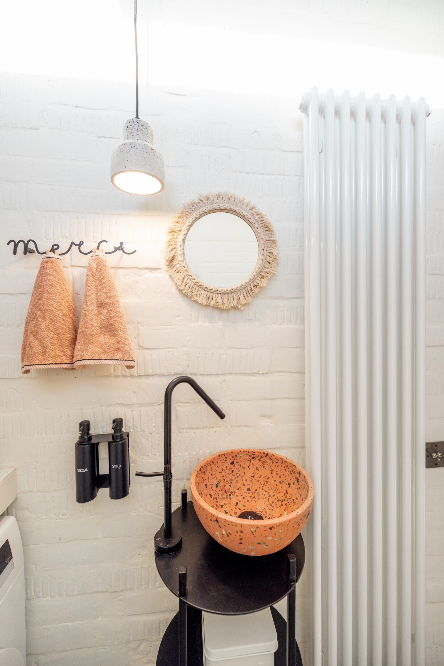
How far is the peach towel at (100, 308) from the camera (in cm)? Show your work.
Opposite edges: (98, 250), (98, 364)
True size ≈ 33.0 cm
Size in pixels = 364 - 250 = 114 px
Focal length ≈ 290 px
Distance = focal length * true size / size in pixels = 290 * 33.0 / 114 = 83.9 cm
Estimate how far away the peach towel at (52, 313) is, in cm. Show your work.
Opposite edges: (58, 255), (45, 368)
True size ≈ 32.0 cm
Size in pixels = sqrt((58 - 45)^2 + (368 - 255)^2) = 114 px
Distance = focal length * true size / size in pixels = 290 * 32.0 / 114 = 81.4 cm
